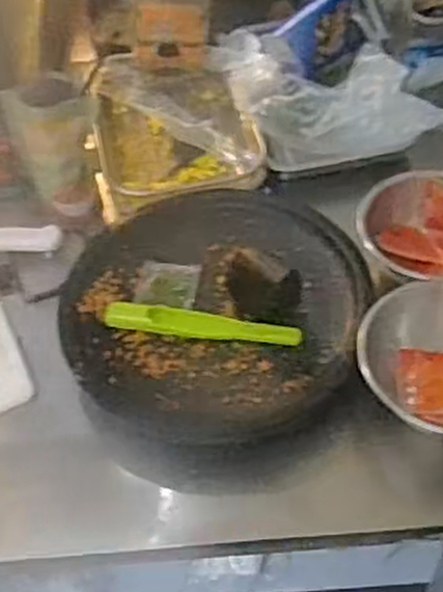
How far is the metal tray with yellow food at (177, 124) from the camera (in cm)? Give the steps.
Endpoints: (93, 126), (258, 127)
True size ≈ 23.0 cm
Apparent size = sqrt((258 - 93)^2 + (127 - 126)^2) = 165 px
Focal length ≈ 810 px
Depth = focal length * true size / apparent size = 810 * 23.0 / 165 = 112.9 cm
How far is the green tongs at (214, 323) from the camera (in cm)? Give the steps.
Endpoints: (103, 312), (302, 339)
True size ≈ 22.2 cm
Apparent size = sqrt((302 - 103)^2 + (339 - 312)^2) = 201 px
Depth = focal length * true size / apparent size = 810 * 22.2 / 201 = 89.5 cm
